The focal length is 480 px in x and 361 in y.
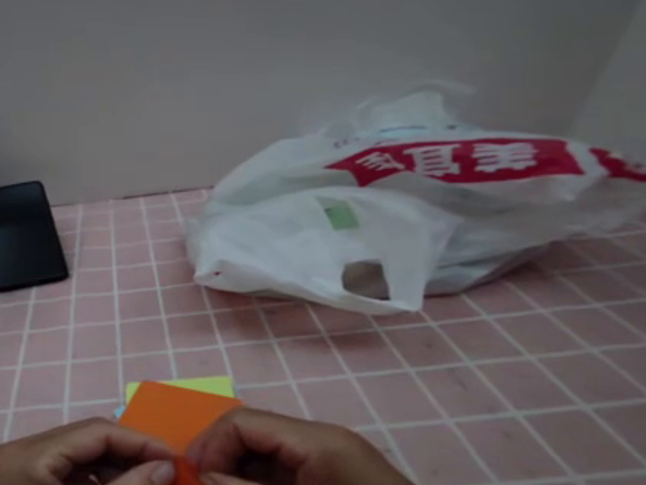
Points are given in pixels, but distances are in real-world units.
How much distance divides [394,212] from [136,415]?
0.250 m

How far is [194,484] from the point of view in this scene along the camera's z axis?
0.197m

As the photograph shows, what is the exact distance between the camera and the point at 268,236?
0.336 m

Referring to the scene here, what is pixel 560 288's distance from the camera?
1.513 ft

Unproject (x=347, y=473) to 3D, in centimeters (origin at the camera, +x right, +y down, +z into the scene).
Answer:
(1.1, 12.1, 19.6)

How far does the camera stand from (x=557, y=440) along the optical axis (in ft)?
1.071

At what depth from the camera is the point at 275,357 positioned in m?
0.356

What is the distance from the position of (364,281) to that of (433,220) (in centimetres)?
7.8

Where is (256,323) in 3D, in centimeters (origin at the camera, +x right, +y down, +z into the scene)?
(-4.9, 8.5, 38.8)

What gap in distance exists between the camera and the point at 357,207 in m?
0.373

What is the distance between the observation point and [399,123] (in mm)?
580

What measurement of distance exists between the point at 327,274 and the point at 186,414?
15.0cm

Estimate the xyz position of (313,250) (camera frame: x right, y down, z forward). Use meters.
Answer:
(-0.006, 0.007, 0.340)

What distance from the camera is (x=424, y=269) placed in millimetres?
353

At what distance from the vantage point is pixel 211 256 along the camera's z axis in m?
0.317
